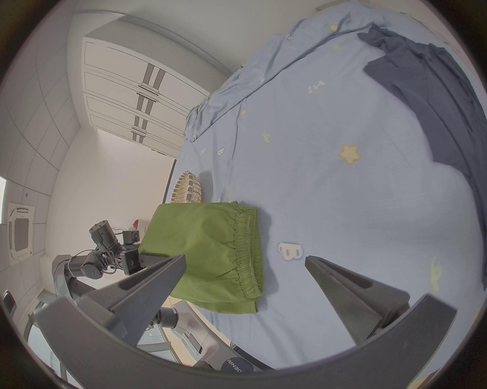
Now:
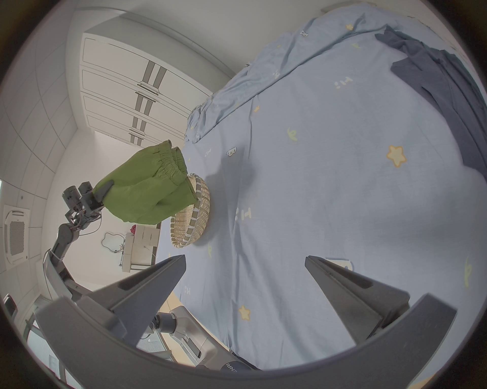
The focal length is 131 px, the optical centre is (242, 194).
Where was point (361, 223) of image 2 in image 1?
[310, 214]
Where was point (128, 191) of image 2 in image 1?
moved
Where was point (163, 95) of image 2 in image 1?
[163, 95]
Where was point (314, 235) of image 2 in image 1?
[274, 222]
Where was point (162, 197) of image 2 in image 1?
moved
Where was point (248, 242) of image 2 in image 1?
hidden
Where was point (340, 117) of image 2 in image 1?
[306, 120]
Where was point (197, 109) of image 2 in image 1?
[195, 109]
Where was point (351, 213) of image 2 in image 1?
[303, 204]
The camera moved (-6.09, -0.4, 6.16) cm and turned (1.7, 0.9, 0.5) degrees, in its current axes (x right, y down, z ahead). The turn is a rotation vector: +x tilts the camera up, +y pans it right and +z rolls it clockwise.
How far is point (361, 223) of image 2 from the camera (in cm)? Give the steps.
Same point in image 1: (310, 214)
Lens distortion: too large to triangulate
Depth ≈ 15.3 cm
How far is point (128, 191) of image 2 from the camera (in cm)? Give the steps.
Same point in image 1: it moved, so can't triangulate
Depth ≈ 24.4 cm
